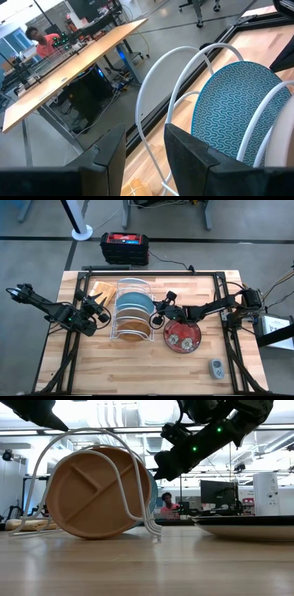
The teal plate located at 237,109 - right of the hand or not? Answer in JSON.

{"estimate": true}

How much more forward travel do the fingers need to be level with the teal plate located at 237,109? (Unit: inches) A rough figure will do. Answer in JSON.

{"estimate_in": 4}

